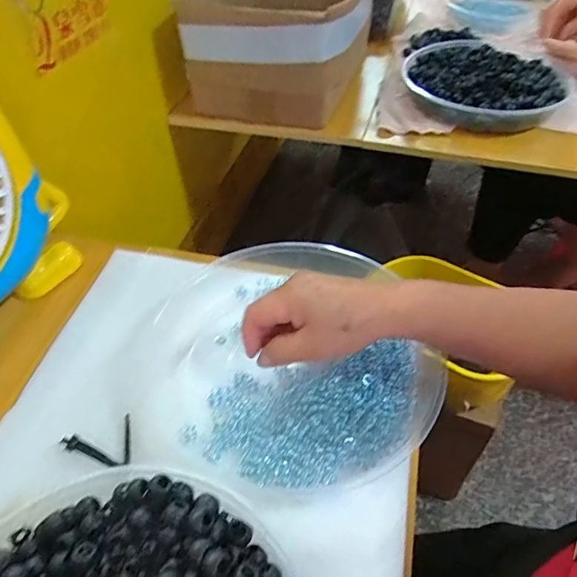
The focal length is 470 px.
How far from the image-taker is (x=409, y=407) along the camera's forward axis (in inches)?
14.51

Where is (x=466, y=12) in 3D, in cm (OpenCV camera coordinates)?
(40.2, -62.3, 106.6)

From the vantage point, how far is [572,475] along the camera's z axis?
923mm

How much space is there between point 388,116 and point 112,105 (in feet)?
1.371

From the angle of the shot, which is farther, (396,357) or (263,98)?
(263,98)

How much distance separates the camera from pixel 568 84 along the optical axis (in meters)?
0.809

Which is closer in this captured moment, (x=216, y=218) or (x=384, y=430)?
(x=384, y=430)

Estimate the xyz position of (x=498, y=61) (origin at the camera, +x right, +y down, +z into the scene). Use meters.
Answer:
(0.364, -0.394, 0.817)

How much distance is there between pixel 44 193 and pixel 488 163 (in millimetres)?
569

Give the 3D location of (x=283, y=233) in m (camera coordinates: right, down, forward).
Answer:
(-0.011, -0.122, 1.059)

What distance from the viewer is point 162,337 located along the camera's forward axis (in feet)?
1.435

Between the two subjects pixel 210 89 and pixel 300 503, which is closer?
pixel 300 503

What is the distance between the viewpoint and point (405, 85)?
2.390 ft

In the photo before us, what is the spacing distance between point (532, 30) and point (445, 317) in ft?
4.053

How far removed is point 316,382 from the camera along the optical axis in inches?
15.05

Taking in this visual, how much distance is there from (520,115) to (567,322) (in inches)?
18.27

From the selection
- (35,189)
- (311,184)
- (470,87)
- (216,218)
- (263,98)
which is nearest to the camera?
(35,189)

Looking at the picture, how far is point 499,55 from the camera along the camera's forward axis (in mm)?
835

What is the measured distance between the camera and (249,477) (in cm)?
33.2

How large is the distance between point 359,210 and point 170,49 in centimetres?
46.1

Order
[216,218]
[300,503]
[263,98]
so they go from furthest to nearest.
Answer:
[216,218]
[263,98]
[300,503]

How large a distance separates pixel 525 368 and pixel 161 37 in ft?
2.060

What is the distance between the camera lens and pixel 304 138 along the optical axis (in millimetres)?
684
